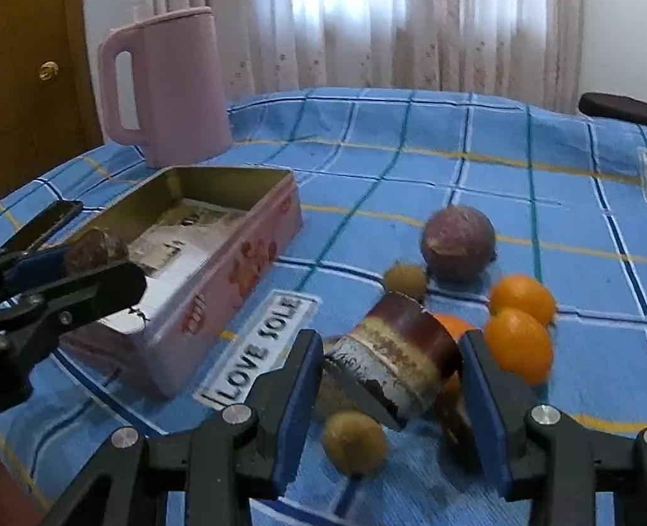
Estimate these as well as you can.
In camera coordinates, the tin located at (232, 260) has a depth of two hundred thirty-eight millimetres.
Measured from the camera, point (426, 63) is one thousand three hundred twenty-four millimetres away.
For point (153, 385) versus the purple passion fruit located at (458, 239), the deeper object is the purple passion fruit located at (458, 239).
From the look of it, point (526, 251) is two hundred sixty-two millimetres from the camera.
Between point (450, 7) and point (126, 234), the one closer to the camera is point (126, 234).
Comparing point (543, 81) with point (348, 471), the object at greater depth is point (543, 81).
A string stretched from the purple passion fruit located at (458, 239) to point (153, 385) would measure one hundred ninety-four millimetres.
